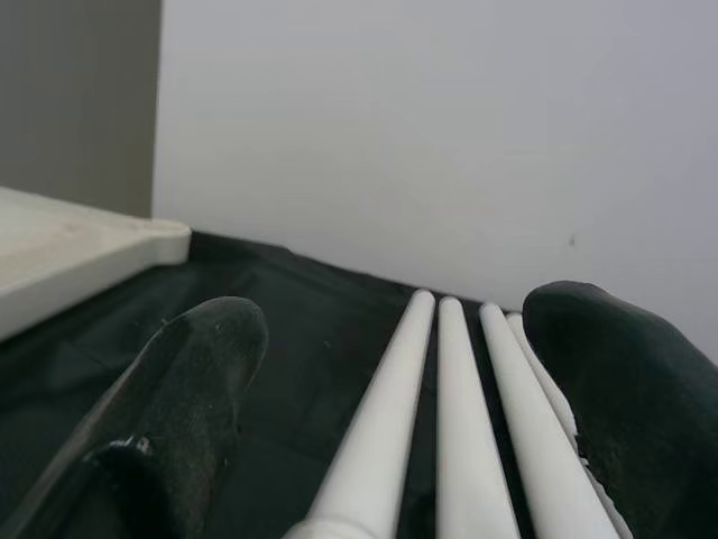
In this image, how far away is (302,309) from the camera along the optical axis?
17.09 inches

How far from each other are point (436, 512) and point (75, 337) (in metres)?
0.25

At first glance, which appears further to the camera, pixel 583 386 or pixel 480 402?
pixel 480 402

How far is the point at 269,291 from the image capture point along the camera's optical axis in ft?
1.49

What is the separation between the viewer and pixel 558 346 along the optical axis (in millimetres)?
90

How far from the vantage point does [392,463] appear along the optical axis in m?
0.21

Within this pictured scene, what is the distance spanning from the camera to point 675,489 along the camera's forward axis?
0.202 feet

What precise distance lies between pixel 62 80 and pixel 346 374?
84.6 cm

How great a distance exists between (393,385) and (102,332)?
201 millimetres

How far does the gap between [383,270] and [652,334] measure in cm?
50.2

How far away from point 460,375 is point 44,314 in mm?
315

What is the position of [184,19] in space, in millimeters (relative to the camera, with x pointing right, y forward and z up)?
(-211, 548, 295)

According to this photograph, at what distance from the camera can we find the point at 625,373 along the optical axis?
7.1 centimetres

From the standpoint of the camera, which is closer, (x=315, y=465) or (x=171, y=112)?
(x=315, y=465)

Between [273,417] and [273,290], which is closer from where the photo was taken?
[273,417]

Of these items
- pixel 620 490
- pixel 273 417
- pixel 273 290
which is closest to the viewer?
pixel 620 490

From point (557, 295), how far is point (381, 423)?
0.571 ft

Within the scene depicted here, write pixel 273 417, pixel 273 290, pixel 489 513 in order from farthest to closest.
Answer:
pixel 273 290 → pixel 273 417 → pixel 489 513

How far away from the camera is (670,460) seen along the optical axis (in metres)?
0.06

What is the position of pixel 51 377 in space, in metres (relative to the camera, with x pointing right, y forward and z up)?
(-0.169, 0.249, -0.063)

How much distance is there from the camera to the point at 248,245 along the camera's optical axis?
56.5cm

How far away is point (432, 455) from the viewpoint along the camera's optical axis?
0.852 feet

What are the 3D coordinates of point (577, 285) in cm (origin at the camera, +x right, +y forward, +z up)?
(4.4, 9.1, -0.4)
